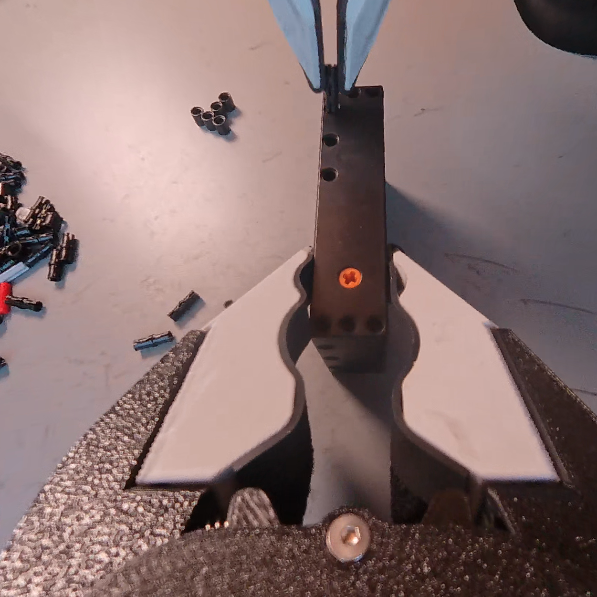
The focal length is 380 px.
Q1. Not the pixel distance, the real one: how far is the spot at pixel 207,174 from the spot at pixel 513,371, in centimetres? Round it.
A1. about 19 centimeters

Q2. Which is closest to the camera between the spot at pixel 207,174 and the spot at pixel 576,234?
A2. the spot at pixel 576,234

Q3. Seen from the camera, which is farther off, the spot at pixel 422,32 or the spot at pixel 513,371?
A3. the spot at pixel 422,32

